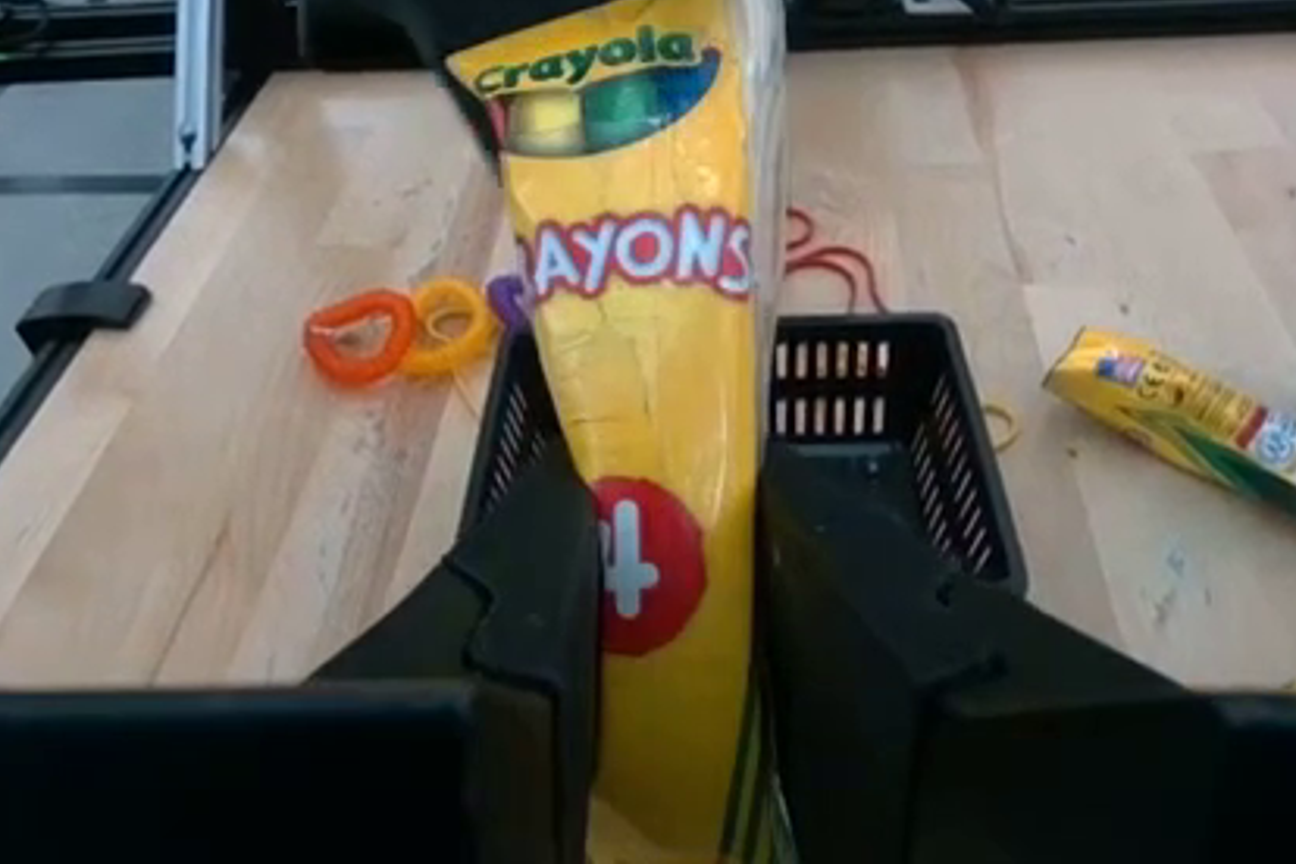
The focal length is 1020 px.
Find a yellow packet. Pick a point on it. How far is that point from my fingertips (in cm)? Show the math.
Where the fingertips would meet: at (664, 477), depth ≈ 10.9 cm
Yellow packet: at (1209, 430), depth ≈ 33.3 cm
Ahead = object depth − fingertip depth = 33.3 − 10.9 = 22.4 cm
Right of the fingertips ≈ 20.3 cm
Down from the fingertips ≈ 2.3 cm
Total distance = √(ahead² + right² + down²) = √(22.4² + 20.3² + 2.3²) = 30.3 cm
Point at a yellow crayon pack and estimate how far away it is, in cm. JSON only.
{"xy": [633, 92], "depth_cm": 10.1}
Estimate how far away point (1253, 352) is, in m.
0.383
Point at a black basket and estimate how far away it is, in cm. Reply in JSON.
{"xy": [878, 411], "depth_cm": 36.3}
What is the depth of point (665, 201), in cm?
9.7
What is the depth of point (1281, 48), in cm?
53.6
